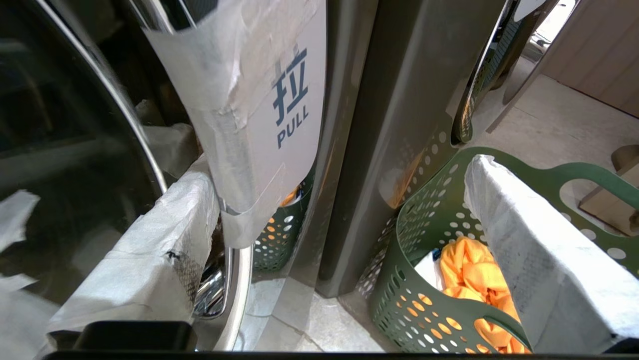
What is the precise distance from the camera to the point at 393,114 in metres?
0.258

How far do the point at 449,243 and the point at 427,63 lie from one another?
0.406 m

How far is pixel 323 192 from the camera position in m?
0.315

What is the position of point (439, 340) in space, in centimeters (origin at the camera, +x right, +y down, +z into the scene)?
(13.8, 17.9, 36.3)

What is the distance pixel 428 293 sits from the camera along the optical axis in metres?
0.330

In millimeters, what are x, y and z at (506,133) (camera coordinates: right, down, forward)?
(609, -157, 1034)

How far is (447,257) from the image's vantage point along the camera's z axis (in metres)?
0.539

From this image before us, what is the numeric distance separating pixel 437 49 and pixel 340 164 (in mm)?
121

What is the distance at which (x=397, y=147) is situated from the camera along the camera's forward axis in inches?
11.80

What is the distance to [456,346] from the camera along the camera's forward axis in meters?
0.348

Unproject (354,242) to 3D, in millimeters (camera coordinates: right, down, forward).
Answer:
(44, 73, 392)

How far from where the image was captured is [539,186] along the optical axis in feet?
1.472

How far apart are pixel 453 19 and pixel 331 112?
0.106 meters

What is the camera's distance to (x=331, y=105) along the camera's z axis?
0.756ft

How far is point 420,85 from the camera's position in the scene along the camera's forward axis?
10.04 inches

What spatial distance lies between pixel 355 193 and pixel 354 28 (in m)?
0.167

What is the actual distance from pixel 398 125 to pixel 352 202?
0.319 ft
